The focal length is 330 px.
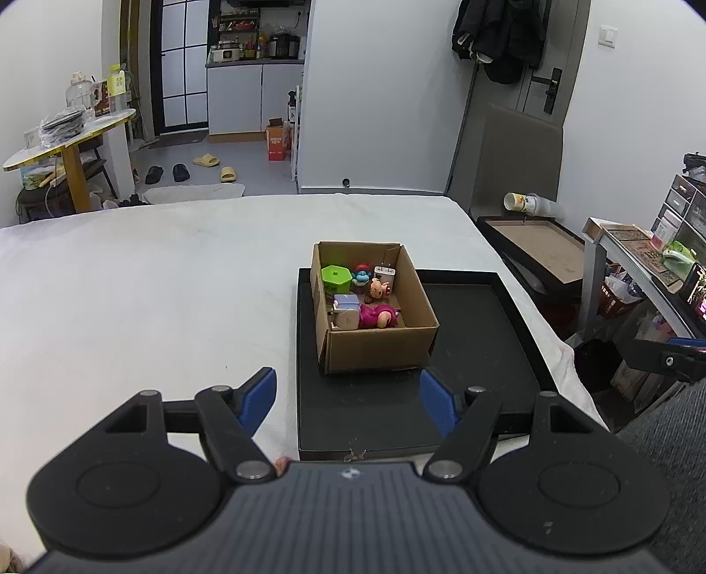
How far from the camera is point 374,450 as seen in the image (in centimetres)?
38.0

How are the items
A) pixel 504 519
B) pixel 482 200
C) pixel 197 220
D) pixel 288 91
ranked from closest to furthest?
pixel 504 519
pixel 197 220
pixel 482 200
pixel 288 91

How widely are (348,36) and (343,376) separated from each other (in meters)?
1.622

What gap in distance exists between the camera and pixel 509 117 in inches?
35.16

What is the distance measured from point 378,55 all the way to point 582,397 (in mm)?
1695

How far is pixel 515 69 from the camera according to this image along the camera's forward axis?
3.544 ft

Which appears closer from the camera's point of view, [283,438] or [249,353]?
[283,438]

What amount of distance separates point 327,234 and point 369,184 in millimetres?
1270

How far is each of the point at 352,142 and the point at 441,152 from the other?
1.763 feet

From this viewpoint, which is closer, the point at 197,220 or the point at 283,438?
the point at 283,438

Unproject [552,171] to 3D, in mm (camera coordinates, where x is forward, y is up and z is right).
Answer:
(1013, 474, 765)

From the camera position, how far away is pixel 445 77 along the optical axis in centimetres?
145.8

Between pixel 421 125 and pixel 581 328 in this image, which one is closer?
pixel 581 328

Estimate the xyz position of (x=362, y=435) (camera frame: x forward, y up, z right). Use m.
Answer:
(0.398, -0.177, 0.016)

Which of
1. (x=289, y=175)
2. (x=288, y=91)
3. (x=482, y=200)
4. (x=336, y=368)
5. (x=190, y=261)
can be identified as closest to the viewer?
(x=336, y=368)

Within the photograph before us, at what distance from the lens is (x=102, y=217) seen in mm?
736

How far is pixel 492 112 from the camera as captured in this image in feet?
2.869

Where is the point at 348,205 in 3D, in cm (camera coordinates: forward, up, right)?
(86.4, 24.5, -0.6)

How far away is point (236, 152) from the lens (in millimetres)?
2326

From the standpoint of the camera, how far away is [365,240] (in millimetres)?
743

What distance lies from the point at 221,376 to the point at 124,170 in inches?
71.81

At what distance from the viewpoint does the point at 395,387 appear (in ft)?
1.505

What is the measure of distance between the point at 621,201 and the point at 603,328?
16.88 inches
